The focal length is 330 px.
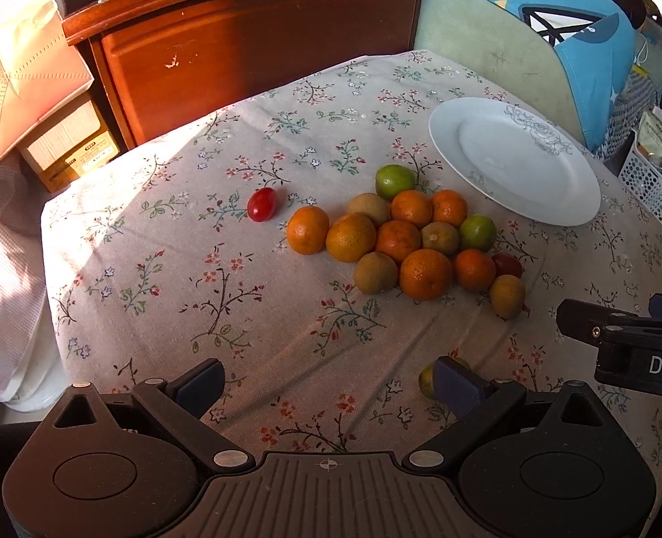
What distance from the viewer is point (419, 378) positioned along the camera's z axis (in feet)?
0.571

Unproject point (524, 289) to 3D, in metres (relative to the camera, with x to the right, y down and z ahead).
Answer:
(0.131, 0.013, 0.199)

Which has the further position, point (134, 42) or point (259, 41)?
point (259, 41)

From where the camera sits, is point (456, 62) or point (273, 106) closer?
point (273, 106)

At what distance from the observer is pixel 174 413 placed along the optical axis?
0.245 feet

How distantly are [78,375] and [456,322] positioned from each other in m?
0.253

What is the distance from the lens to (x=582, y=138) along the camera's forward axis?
328 mm

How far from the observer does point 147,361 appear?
0.176 m

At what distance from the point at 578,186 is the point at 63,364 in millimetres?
488

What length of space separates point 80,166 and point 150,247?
30.9cm

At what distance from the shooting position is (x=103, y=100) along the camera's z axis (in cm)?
33.1

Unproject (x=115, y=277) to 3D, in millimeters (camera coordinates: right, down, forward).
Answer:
(-160, 5, 210)

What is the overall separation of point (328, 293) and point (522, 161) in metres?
0.256

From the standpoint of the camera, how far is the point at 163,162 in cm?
28.6

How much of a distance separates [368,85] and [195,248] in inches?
11.41

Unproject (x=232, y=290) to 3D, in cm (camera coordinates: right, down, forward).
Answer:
(-6.4, 1.3, 21.1)

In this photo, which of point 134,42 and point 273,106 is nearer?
point 134,42

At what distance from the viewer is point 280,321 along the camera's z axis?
201mm

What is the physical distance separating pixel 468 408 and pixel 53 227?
352 millimetres

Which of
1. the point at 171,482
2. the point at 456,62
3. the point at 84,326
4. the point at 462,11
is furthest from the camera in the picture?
the point at 456,62

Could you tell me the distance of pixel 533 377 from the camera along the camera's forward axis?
0.594 feet

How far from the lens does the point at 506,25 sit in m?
0.317

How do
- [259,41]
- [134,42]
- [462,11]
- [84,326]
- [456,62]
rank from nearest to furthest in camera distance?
1. [84,326]
2. [134,42]
3. [259,41]
4. [462,11]
5. [456,62]
